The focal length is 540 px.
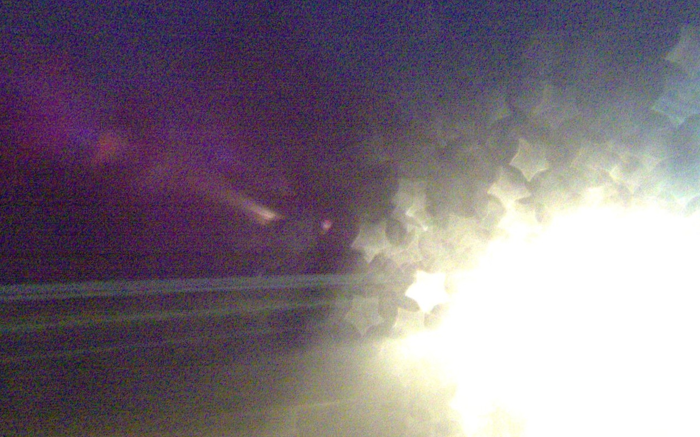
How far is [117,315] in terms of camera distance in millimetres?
10909

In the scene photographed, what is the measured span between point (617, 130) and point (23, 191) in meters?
40.6

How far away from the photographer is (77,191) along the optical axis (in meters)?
19.1

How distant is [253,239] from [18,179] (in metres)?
7.90

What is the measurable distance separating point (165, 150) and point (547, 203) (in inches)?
957

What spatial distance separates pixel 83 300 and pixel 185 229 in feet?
21.2

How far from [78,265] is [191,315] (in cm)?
589

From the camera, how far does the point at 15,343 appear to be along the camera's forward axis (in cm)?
828

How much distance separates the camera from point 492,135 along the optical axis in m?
27.8

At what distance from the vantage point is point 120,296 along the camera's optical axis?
1301 cm

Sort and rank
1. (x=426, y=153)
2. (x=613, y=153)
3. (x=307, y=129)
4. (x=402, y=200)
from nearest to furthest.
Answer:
1. (x=307, y=129)
2. (x=402, y=200)
3. (x=426, y=153)
4. (x=613, y=153)

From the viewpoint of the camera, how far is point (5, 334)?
969 centimetres

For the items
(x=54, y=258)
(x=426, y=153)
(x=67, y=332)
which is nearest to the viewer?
(x=67, y=332)

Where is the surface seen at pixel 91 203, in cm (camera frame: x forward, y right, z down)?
(1826, -852, -46)

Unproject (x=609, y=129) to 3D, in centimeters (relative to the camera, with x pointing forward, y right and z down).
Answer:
(4309, 2063, -680)

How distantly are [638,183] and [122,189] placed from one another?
36716mm

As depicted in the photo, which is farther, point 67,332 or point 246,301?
point 246,301

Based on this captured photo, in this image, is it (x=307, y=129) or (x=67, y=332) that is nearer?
(x=67, y=332)

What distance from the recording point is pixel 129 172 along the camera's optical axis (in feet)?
52.1

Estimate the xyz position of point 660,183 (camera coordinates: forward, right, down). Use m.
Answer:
(47.63, 27.53, -2.95)

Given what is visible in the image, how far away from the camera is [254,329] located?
31.6 feet

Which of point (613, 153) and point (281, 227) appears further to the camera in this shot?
point (613, 153)

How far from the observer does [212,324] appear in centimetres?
1029
